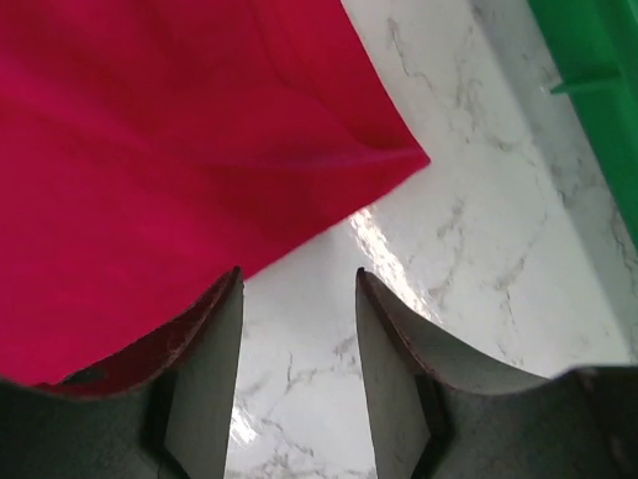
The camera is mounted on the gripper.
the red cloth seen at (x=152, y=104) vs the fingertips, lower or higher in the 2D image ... higher
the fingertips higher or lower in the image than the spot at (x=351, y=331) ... higher
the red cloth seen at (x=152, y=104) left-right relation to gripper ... left
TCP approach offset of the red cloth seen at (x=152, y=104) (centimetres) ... 5.0
